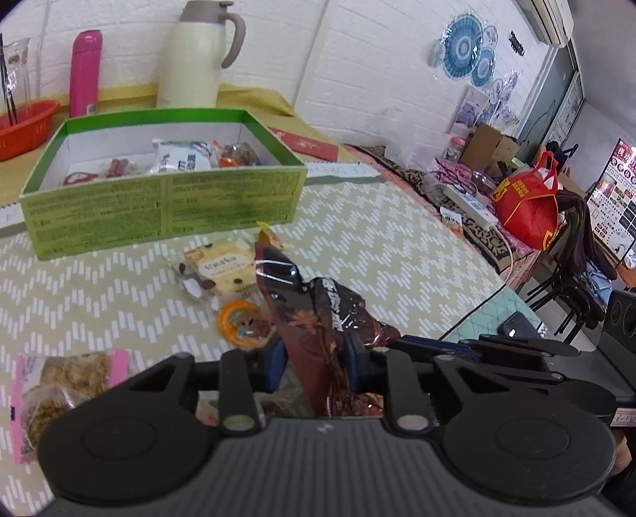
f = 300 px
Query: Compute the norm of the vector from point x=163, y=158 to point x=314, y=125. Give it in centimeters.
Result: 66.4 cm.
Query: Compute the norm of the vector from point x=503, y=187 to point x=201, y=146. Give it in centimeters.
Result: 101.9 cm.
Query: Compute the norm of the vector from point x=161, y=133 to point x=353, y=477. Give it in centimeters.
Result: 44.8 cm.
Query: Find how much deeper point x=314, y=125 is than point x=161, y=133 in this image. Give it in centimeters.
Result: 48.2 cm.
